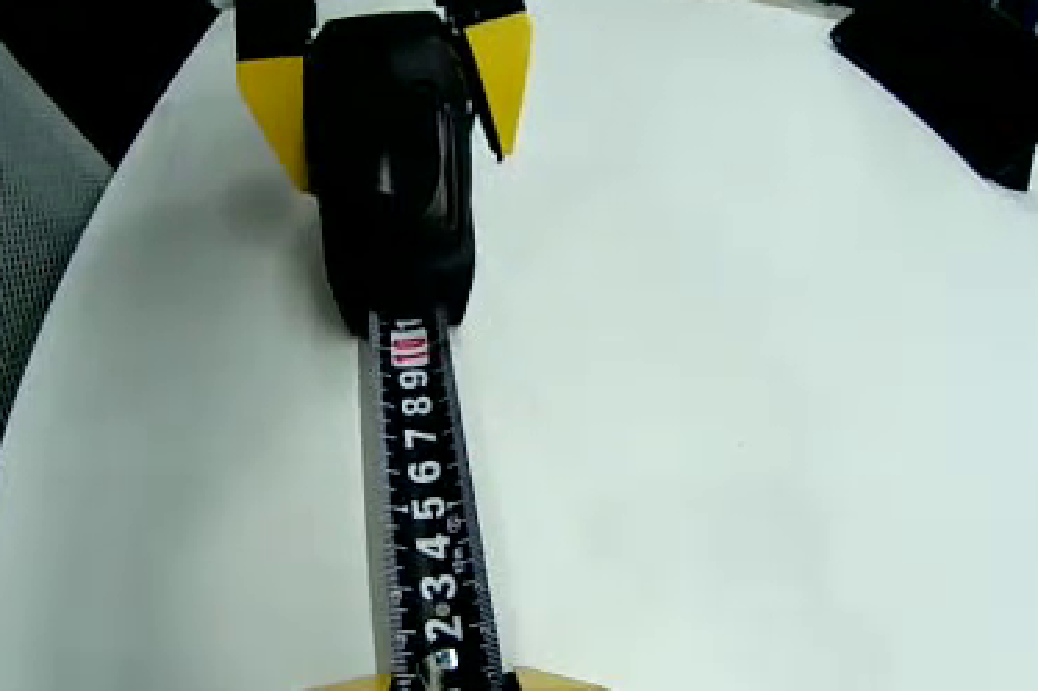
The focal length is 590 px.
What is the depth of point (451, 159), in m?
0.146
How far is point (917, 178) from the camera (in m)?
0.253
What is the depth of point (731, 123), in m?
0.271
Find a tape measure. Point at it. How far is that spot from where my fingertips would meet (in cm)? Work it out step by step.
Where the fingertips would meet: at (453, 669), depth ≈ 12.5 cm
Tape measure: at (448, 670), depth ≈ 11.9 cm
Ahead = object depth - fingertip depth = 11.9 - 12.5 = -0.6 cm
Right of the fingertips ≈ -0.1 cm
Down from the fingertips ≈ -0.3 cm
Total distance = sqrt(ahead^2 + right^2 + down^2) = sqrt((-0.6)^2 + (-0.1)^2 + (-0.3)^2) = 0.7 cm
